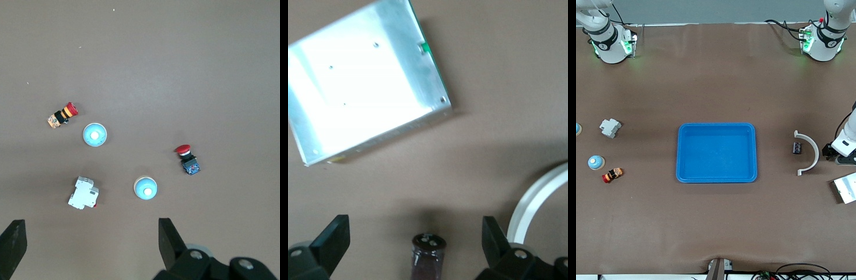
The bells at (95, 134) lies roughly 17.0 in from the fingertips.
